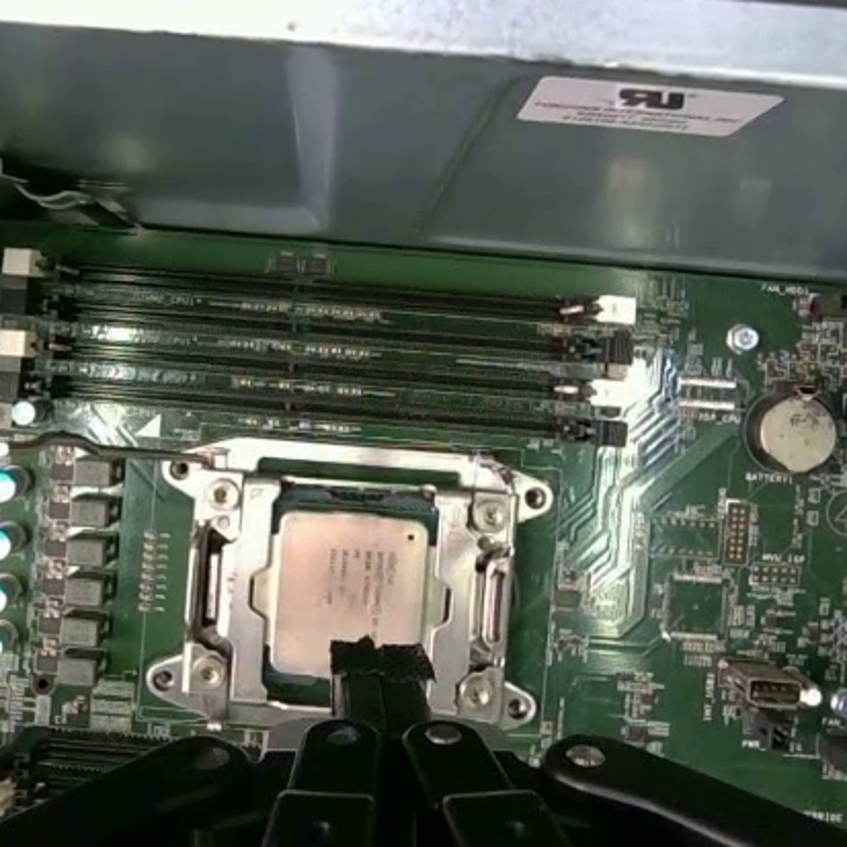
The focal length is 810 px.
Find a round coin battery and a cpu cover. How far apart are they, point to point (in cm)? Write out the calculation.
Round coin battery: at (794, 429), depth: about 20.9 cm
Cpu cover: at (349, 472), depth: about 21.3 cm
Difference across the image: about 11.6 cm
Depth difference = 21.3 - 20.9 = 0.4 cm
Distance = sqrt(difference across the image^2 + depth difference^2) = sqrt(11.6^2 + 0.4^2) = 11.6 cm
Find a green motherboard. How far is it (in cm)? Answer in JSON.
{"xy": [700, 538], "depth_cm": 21.5}
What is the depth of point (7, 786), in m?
0.199
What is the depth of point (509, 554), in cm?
20.9
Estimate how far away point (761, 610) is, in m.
0.215
